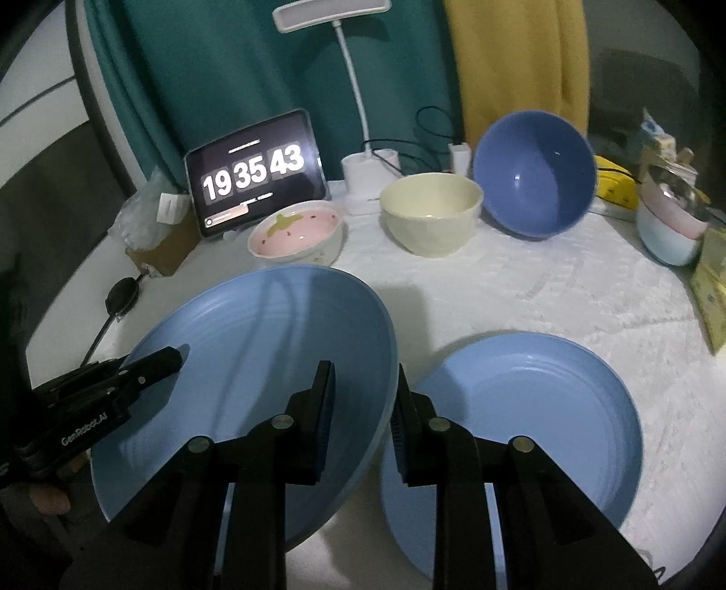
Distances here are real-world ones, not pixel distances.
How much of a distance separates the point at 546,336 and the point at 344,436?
0.558 feet

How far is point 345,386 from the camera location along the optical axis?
0.13m

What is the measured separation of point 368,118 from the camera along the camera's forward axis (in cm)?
38.7

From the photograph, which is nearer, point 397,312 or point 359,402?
point 359,402

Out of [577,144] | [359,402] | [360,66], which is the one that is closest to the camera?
[359,402]

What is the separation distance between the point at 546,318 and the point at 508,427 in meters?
0.12

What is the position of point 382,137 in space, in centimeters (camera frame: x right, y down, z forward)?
(3.9, -26.7, 41.4)

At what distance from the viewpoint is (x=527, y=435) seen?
0.509ft

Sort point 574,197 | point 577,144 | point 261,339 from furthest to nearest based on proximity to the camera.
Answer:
point 574,197
point 577,144
point 261,339

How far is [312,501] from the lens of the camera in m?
0.09

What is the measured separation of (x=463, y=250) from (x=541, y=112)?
0.719ft

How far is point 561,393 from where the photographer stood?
16.4 cm

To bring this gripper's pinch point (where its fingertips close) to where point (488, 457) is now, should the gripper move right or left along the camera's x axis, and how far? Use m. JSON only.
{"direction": "right", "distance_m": 0.037}

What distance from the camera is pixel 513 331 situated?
225 mm

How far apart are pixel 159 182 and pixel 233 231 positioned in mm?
184

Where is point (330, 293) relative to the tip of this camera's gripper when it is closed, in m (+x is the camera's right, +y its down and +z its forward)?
(-0.019, -0.038, 0.040)

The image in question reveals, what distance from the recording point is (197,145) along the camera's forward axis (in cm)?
47.4

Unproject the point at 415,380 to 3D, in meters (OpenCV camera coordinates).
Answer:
(0.046, 0.068, 0.218)

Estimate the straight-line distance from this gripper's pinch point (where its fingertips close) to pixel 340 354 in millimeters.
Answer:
23

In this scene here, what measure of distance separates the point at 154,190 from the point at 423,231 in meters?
0.47

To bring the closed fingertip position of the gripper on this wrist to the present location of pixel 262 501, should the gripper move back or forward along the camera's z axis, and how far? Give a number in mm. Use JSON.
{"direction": "back", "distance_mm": 82}

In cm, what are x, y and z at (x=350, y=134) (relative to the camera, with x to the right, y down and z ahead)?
(-1.6, -27.8, 42.4)

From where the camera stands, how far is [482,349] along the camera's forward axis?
7.63 inches

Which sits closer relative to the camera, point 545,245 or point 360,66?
point 545,245

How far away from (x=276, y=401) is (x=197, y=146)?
600mm

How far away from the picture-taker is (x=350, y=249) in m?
0.36

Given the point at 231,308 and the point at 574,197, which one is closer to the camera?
the point at 231,308
